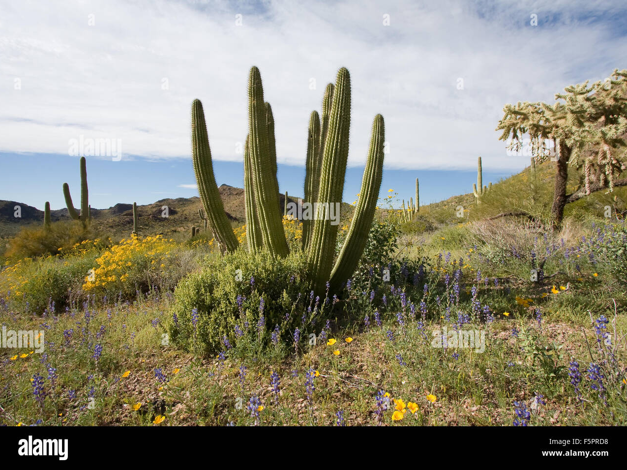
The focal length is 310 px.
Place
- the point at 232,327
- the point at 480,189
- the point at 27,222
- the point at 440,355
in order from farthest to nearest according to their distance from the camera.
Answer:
the point at 27,222 → the point at 480,189 → the point at 232,327 → the point at 440,355

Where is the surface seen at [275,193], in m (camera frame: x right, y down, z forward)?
(-0.52, -0.56, 4.22)

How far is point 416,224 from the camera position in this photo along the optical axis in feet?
45.4

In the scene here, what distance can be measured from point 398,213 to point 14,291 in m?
7.49

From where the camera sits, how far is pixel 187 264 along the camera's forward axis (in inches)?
266

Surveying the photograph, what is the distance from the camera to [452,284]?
3740 mm

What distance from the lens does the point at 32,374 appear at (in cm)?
290

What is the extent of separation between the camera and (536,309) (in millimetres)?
3444

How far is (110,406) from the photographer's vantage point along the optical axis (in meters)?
2.36

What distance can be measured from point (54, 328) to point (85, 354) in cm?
148

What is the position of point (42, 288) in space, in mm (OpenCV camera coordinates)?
(-4829, 957, 5488)

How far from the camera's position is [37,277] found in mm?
5698

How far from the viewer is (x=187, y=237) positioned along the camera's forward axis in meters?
15.8

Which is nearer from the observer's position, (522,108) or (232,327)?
(232,327)

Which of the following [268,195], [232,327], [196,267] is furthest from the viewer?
[196,267]

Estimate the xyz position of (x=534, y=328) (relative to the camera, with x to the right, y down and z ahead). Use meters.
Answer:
(2.14, 0.90, 2.98)

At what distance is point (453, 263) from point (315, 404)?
3.74 metres

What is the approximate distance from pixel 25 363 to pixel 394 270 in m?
4.54

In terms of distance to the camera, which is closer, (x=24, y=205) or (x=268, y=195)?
(x=268, y=195)

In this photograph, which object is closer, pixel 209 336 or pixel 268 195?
pixel 209 336

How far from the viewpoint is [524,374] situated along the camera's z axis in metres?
2.27

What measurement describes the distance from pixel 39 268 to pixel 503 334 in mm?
9419

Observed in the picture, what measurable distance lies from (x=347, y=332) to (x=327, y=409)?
1.22 metres
